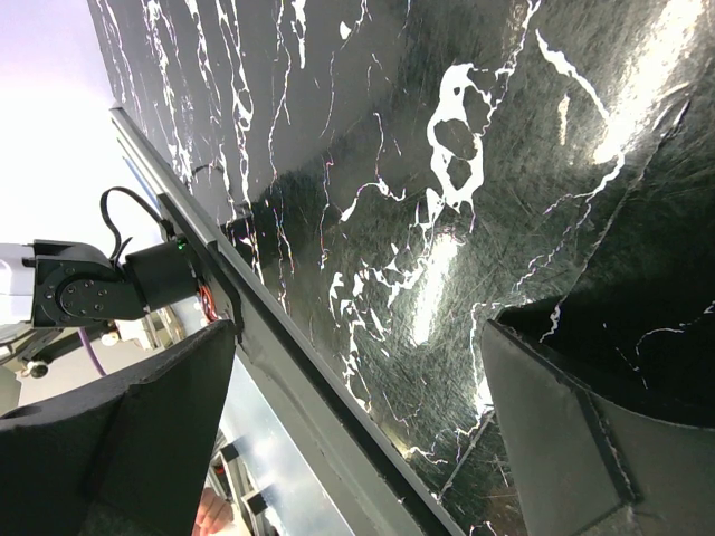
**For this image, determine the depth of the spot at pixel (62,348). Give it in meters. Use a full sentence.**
The distance between the camera and the spot at pixel (62,348) comes out to 1.289m.

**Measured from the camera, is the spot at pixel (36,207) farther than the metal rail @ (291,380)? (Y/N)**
Y

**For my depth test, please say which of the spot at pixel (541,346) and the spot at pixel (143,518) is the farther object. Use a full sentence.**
Looking at the spot at pixel (541,346) and the spot at pixel (143,518), the one further back is the spot at pixel (541,346).

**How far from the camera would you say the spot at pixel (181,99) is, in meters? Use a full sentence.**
The camera sees the spot at pixel (181,99) at a depth of 0.336m.

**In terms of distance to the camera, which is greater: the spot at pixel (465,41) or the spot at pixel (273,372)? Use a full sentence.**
Depth comparison of the spot at pixel (465,41) and the spot at pixel (273,372): the farther is the spot at pixel (273,372).

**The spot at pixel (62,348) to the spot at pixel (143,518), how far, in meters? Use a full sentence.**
The estimated distance from the spot at pixel (143,518) to the spot at pixel (62,348) is 1.483m.

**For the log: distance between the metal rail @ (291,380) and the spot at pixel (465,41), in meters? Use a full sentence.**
Measured in 3D, the distance from the metal rail @ (291,380) to the spot at pixel (465,41) is 0.293m.

